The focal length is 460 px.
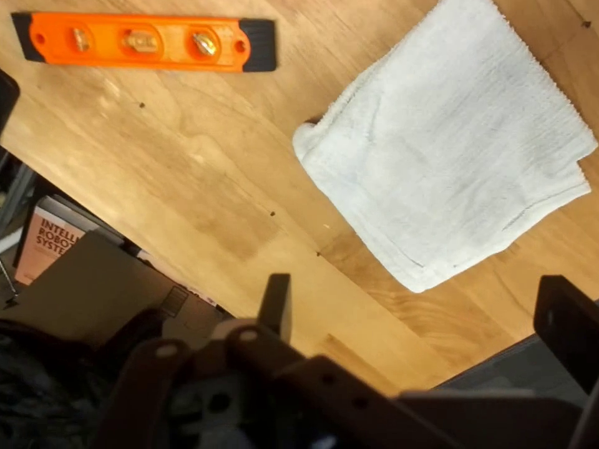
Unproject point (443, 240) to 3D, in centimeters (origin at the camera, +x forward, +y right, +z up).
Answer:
(43.0, 13.8, -1.5)

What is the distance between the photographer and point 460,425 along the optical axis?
0.09 metres

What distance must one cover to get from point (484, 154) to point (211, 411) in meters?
0.34

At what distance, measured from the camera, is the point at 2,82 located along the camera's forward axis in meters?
0.45

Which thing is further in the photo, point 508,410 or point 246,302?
point 246,302

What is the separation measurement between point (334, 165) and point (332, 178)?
1.4cm

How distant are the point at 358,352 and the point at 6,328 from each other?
597mm

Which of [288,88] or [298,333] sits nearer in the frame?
[288,88]

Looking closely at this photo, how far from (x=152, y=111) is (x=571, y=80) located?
0.36 metres

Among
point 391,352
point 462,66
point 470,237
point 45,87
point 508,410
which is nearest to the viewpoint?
point 508,410

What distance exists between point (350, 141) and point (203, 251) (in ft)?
0.72

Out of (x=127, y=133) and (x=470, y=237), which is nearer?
(x=470, y=237)

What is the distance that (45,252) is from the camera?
1.07 meters

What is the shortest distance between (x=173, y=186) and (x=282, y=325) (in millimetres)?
380

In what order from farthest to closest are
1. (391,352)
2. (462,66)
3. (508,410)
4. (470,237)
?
(391,352)
(470,237)
(462,66)
(508,410)

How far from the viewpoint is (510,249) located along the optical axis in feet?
1.43

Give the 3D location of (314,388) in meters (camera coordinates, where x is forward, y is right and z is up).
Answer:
(0.088, 0.003, -0.032)

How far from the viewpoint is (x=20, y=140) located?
1.622 feet

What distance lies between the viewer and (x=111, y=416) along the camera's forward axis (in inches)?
3.50

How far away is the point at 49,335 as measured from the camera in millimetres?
807

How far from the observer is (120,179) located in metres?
0.49

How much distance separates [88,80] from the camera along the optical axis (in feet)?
1.45

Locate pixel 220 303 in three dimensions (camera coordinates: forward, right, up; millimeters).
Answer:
(559, -95, -95)
